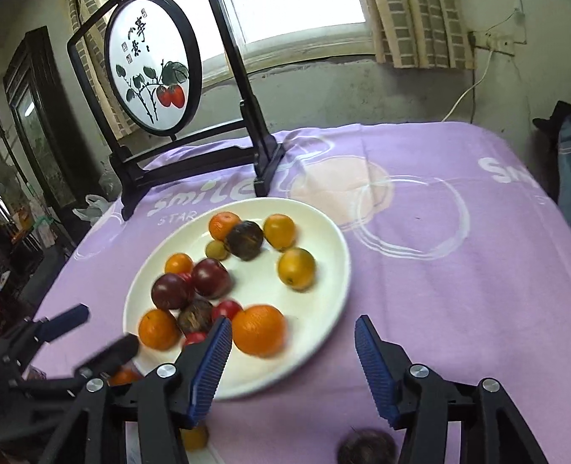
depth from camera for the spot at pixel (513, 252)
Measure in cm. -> 19.6 cm
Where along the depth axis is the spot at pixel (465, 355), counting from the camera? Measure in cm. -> 15.3 cm
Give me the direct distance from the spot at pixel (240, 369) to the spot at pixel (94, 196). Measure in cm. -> 127.3 cm
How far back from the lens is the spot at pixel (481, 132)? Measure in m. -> 0.373 m
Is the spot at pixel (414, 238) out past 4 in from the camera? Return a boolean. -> True
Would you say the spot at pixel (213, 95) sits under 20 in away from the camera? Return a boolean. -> False
